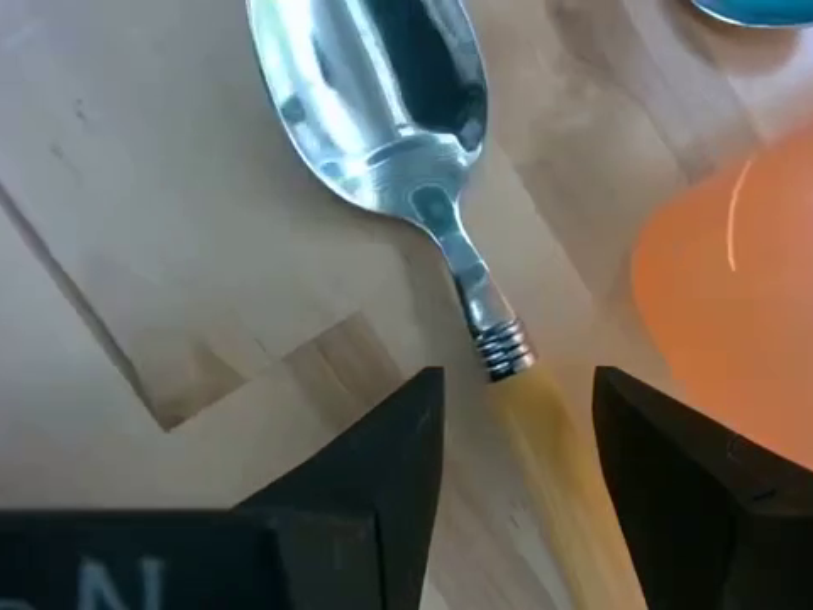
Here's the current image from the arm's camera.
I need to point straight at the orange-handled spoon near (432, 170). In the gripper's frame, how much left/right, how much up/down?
left: 2.0 centimeters, up: 4.1 centimeters

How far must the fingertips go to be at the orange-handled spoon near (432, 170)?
4.9 centimeters

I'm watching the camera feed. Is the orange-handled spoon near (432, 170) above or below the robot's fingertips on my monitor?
above

